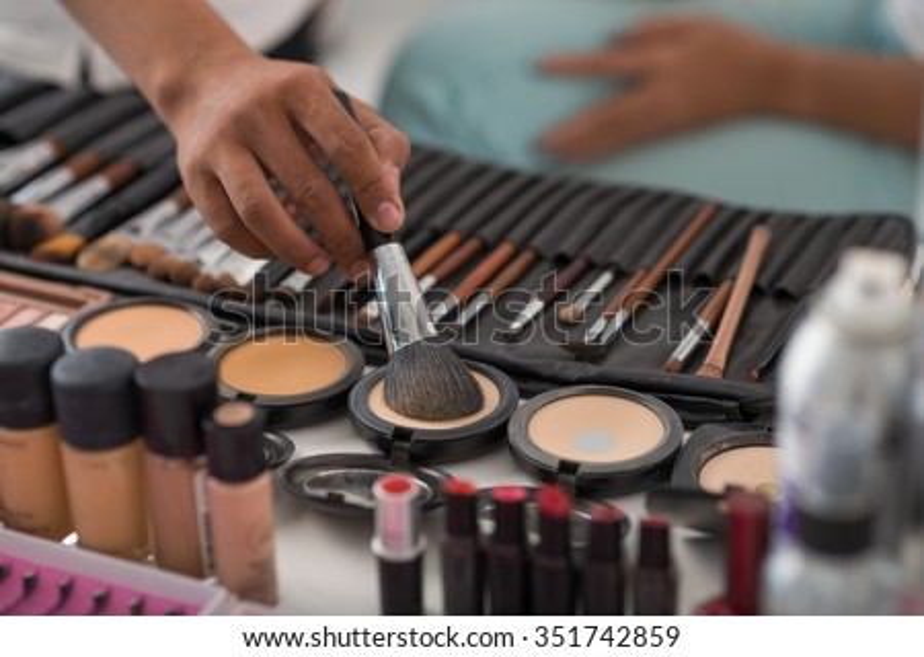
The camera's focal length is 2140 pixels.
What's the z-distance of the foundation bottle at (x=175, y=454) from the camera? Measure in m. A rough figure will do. about 0.87 metres
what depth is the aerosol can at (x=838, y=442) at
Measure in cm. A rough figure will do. about 73 centimetres
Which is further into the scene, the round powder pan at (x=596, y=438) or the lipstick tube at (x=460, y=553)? the round powder pan
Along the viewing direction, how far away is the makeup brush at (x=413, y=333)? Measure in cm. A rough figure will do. about 99 centimetres
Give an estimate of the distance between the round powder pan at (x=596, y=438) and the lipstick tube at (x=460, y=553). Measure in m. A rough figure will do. about 0.16 metres
